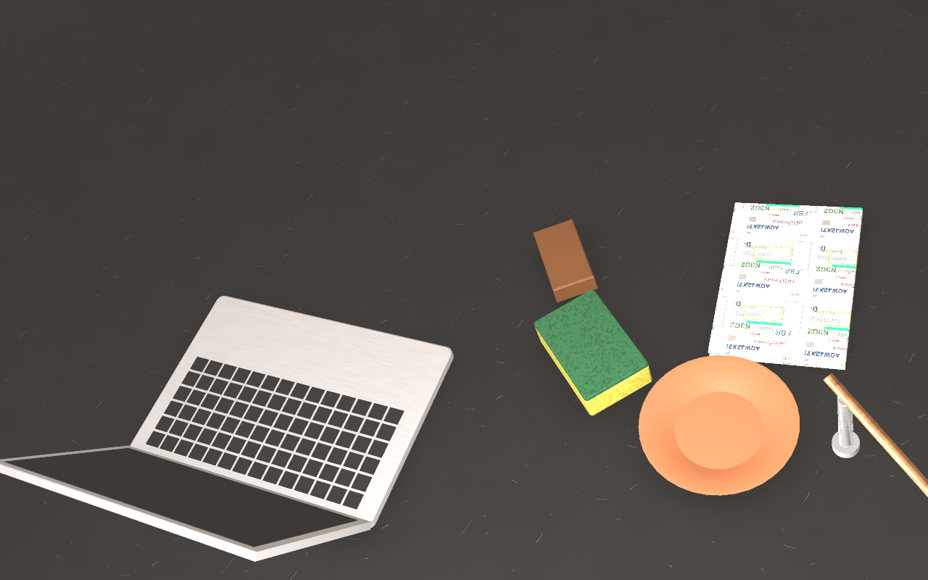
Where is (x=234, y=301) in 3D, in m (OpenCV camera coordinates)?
(-0.258, 0.013, 1.318)

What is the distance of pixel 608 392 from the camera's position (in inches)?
43.63

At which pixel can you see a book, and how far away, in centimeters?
(788,285), 114.1 centimeters

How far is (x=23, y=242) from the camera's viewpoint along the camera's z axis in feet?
4.885

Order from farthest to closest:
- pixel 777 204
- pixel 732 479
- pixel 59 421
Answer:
pixel 59 421
pixel 777 204
pixel 732 479

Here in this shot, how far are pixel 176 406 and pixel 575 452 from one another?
1.437 feet

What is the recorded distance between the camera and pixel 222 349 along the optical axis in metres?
1.283

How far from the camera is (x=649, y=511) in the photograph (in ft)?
3.461

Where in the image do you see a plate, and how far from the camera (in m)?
[719,425], 1.081 m

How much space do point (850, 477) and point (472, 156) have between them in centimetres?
57.1

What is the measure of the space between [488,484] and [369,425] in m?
0.140

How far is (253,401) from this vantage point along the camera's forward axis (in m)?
1.229

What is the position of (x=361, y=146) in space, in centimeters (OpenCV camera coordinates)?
(-12.5, -17.5, 142.6)

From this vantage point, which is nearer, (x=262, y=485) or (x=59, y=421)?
(x=262, y=485)

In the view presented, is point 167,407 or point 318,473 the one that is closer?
point 318,473

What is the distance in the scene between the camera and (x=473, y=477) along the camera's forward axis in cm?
112.2

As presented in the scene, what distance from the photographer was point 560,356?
1134 mm

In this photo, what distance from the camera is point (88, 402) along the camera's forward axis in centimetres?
130.6

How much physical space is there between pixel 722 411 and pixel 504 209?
355 mm
